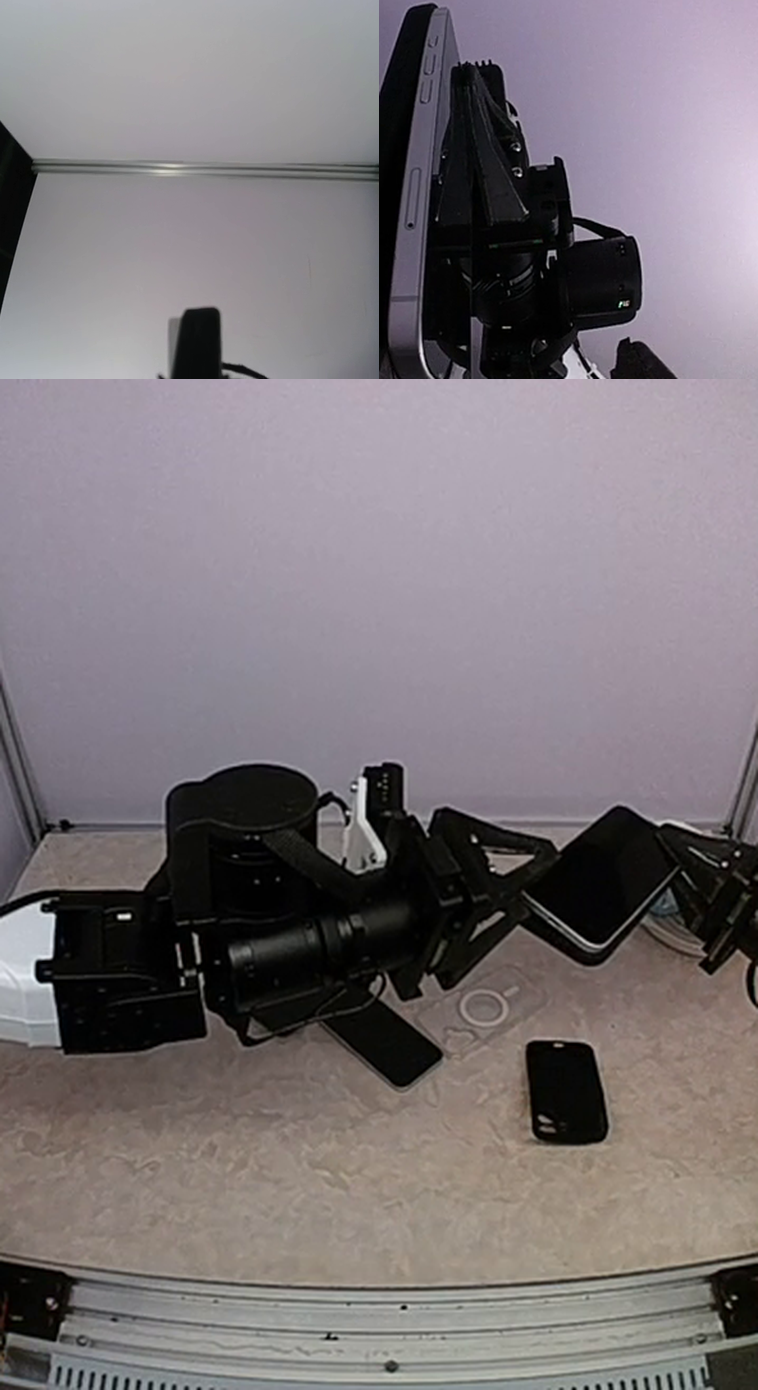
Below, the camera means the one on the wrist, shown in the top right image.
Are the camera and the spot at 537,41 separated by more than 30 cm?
Yes
